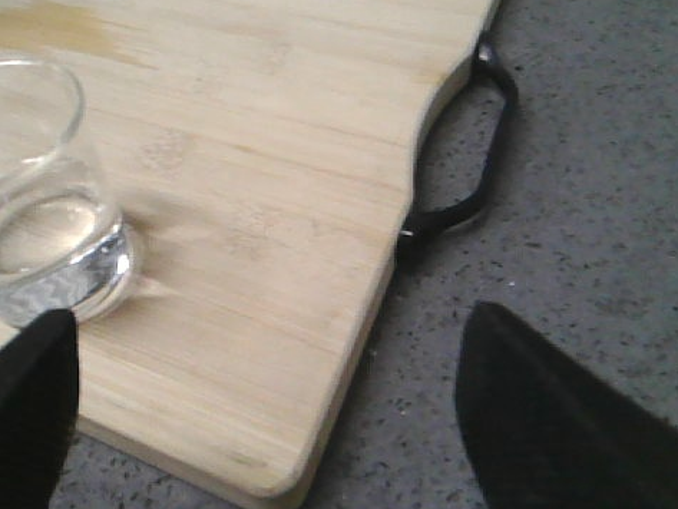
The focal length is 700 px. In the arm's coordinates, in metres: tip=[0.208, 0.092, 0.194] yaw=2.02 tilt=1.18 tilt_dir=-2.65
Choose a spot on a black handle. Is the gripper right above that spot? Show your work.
Black handle: at (422, 225)
Spot straight below the gripper: (314, 501)
Offset right in the picture ~ 0.038 m
Offset up in the picture ~ 0.079 m
Picture right, in the arm's axes = (cos(yaw), sin(yaw)) = (cos(2.02), sin(2.02)) = (-0.434, 0.901)
Picture up, in the arm's axes = (-sin(yaw), cos(yaw)) = (-0.901, -0.434)
Move = offset right * picture right + offset up * picture up = 0.038 * (-0.434, 0.901) + 0.079 * (-0.901, -0.434) = (-0.088, 0.000) m
Goal = tip + move = (0.208, 0.092) + (-0.088, 0.000) = (0.120, 0.092) m
Length of the move = sqrt((-0.088)**2 + 0.000**2) = 0.088 m
Lined up (within 0.02 m)? 0.088 >= 0.02, so no
